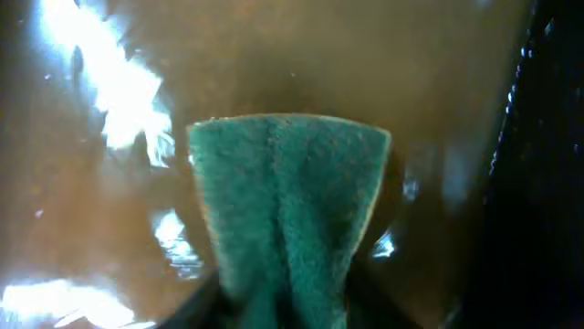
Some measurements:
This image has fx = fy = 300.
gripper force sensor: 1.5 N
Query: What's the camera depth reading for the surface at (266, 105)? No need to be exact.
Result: Maybe 96 millimetres.
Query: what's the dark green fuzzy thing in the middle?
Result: It looks like a sponge or scouring pad.
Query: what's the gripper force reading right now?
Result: The gripper force sensor reads 1.5 N.
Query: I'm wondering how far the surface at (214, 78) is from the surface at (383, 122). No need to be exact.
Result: They're about 57 millimetres apart.
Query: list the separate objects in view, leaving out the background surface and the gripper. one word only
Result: Sponge
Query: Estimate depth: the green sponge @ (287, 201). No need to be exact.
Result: About 87 millimetres.
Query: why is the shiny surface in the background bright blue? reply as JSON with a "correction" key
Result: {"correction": "The shiny surface is brown, not bright blue."}
